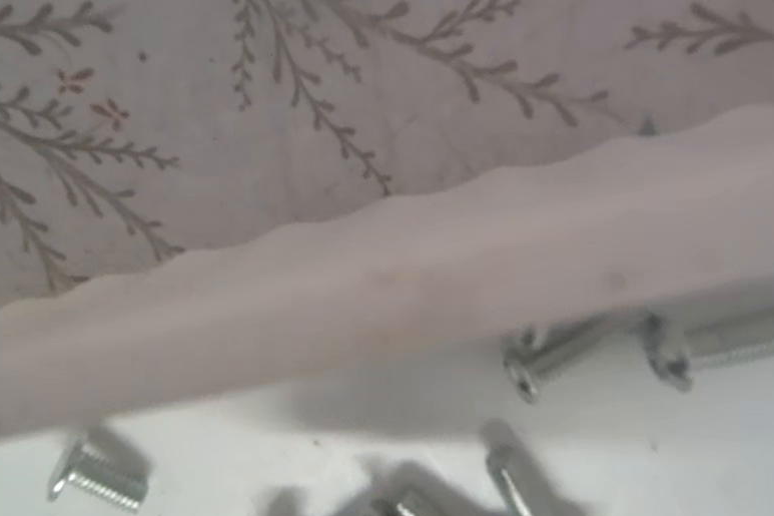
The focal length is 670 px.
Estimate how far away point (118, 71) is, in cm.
11.0
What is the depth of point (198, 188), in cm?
11.1
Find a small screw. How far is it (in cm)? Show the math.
Pixel: (86, 469)
Endpoints: (57, 467), (146, 480)
Size in the image = √((146 − 57)² + (480 − 467)²) = 90 px
True size ≈ 1.6 cm
Distance from the camera = focal length × true size / size in the image = 670 × 1.6 / 90 = 11.9 cm
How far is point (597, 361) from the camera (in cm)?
10.4
